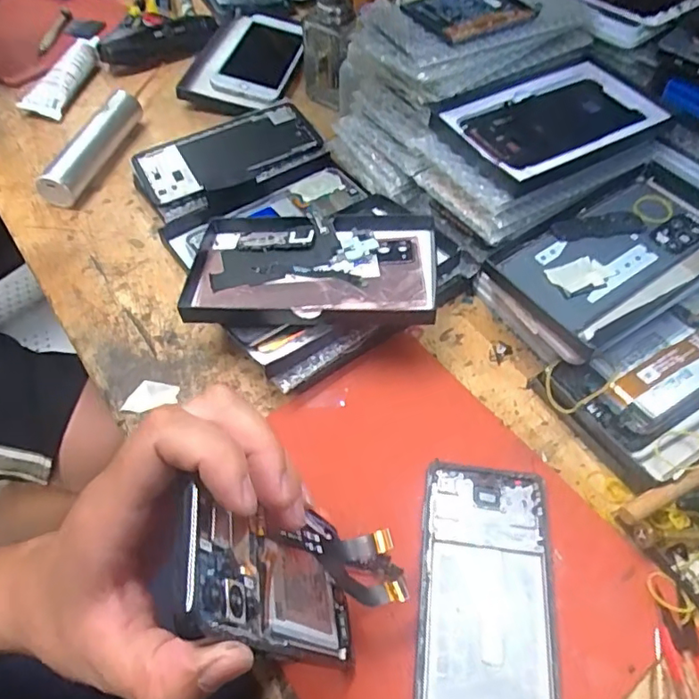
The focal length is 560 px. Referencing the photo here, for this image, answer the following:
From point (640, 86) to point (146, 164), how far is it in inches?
16.44

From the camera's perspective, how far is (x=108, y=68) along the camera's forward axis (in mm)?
594

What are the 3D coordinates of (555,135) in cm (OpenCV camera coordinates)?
(15.0, -15.6, 40.8)

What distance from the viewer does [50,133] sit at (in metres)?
0.545

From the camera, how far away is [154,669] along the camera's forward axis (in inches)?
7.21

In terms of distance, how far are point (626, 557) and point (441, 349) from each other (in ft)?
0.590

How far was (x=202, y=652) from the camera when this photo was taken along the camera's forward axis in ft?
0.585

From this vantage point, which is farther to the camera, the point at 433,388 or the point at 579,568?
the point at 433,388

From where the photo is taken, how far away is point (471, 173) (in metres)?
0.388

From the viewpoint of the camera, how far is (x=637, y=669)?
300 mm

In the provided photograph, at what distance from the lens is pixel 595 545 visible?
33.8 centimetres

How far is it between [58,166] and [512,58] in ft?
1.212

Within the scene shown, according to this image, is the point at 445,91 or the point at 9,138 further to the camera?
the point at 9,138

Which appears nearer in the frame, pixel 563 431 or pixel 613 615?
pixel 613 615

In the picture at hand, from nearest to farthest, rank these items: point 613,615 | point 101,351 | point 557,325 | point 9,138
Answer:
point 613,615 < point 557,325 < point 101,351 < point 9,138

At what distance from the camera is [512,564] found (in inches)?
12.97

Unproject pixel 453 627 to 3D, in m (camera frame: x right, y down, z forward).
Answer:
(0.058, 0.154, 0.311)

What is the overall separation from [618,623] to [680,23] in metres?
0.426

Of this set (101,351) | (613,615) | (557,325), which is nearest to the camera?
(613,615)

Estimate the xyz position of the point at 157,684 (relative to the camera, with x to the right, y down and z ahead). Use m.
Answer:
(-0.062, 0.108, 0.180)

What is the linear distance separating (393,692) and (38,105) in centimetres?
60.2

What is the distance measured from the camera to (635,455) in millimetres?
347

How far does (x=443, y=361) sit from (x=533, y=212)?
12.5 cm
